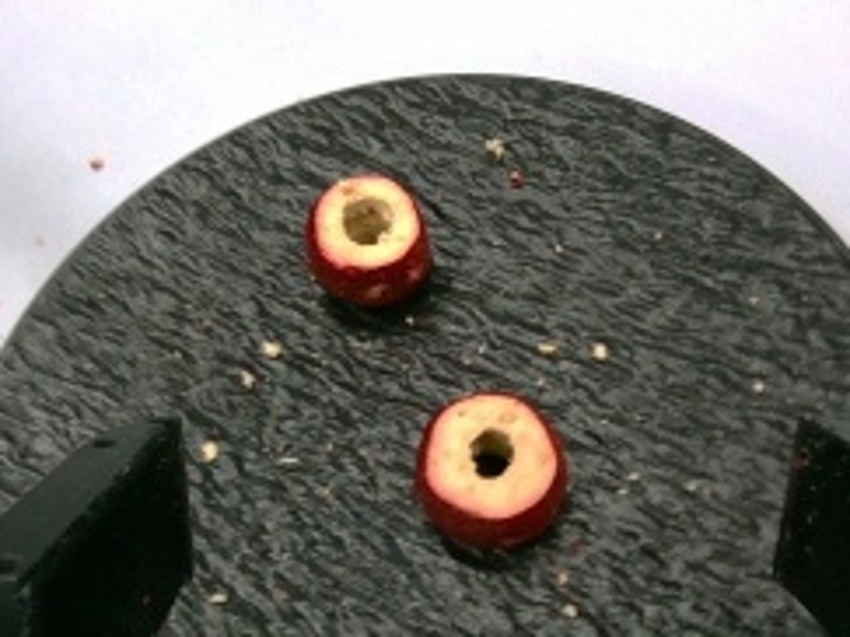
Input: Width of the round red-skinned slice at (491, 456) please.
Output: Approx. 0.029 m
